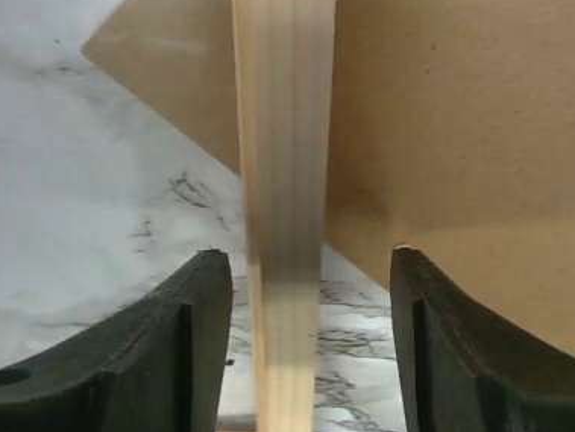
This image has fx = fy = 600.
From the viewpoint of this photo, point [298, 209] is 13 centimeters away.
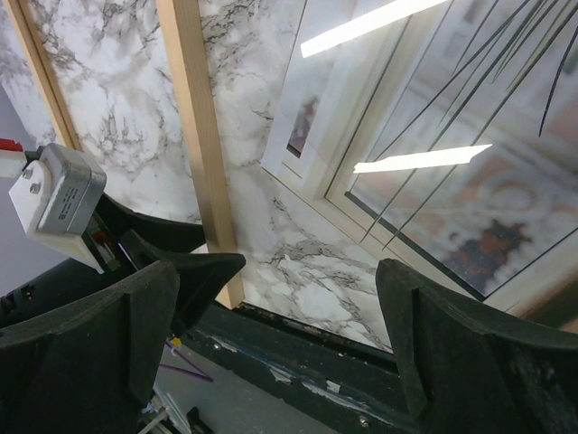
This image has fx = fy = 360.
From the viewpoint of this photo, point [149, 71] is 32 centimeters away.
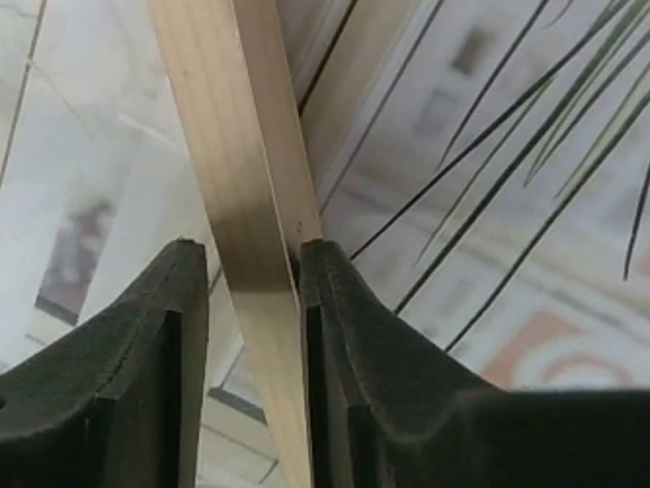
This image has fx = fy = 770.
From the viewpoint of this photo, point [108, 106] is 16 centimeters away.
